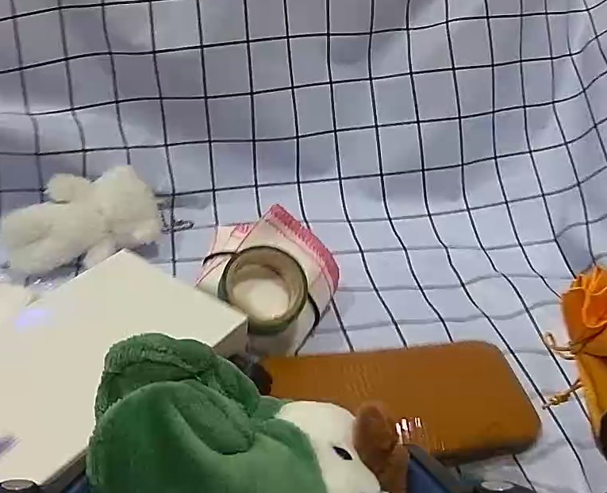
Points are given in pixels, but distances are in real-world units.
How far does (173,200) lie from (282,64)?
13.8cm

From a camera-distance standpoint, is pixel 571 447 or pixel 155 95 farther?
pixel 155 95

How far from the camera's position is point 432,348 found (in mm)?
336

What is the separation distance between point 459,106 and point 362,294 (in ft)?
0.59

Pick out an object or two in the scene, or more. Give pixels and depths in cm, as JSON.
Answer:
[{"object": "tape roll", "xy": [264, 289], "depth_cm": 33.3}, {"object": "white box", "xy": [50, 380], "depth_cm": 24.3}, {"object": "checked cloth", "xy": [336, 118], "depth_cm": 47.9}, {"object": "tan leather case", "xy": [407, 396], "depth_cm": 30.4}, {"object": "pink-edged packet", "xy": [304, 245], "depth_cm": 36.2}, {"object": "small white plush bear", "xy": [82, 217], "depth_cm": 38.4}]

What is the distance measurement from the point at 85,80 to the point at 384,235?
260mm

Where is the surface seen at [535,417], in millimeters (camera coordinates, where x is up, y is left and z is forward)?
(-91, -130, 301)

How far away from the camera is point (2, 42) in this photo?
37.4 centimetres

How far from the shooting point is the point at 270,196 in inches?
19.09

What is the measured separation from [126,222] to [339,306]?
157mm

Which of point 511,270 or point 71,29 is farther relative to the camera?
point 511,270

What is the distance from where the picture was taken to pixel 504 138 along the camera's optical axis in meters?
0.49

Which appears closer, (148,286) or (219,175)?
(148,286)

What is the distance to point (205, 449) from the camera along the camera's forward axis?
0.366 ft

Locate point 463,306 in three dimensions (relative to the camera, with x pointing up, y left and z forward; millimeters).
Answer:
(-41, -114, 410)

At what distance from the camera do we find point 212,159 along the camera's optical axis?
18.41 inches

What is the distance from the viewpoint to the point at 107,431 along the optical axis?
111 mm

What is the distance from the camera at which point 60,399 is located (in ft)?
0.77
